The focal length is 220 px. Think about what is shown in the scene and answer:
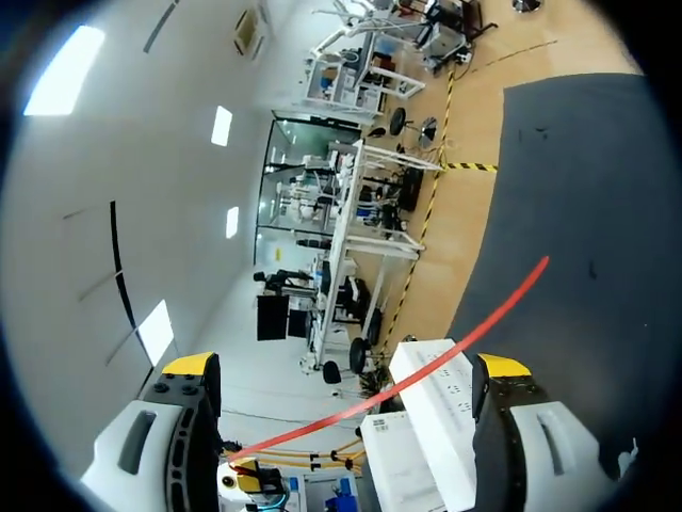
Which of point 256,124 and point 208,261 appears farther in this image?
point 256,124

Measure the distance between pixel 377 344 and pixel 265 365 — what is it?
1.664 metres

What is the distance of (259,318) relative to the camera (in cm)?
230.5

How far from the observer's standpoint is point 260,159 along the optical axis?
16.700 ft

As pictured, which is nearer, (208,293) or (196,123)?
(196,123)

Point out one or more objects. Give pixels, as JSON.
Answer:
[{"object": "red strap", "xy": [530, 275]}]

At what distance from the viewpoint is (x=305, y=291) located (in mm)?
3242

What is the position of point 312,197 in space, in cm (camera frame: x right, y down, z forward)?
(-44.4, -82.5, 283.7)

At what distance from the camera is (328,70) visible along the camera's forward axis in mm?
2977

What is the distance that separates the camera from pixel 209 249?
3346 mm

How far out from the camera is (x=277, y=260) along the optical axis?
5673mm

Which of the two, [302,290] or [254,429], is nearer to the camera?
[254,429]

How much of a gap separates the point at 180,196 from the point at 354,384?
3.474 m

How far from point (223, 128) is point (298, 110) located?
1718 mm

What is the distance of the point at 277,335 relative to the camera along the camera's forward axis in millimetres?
2499

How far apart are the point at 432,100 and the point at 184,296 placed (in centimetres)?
398.1

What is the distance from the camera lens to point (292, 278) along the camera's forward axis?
3.621 metres

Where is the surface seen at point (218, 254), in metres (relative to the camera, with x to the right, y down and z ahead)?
(-2.432, -0.128, 3.796)
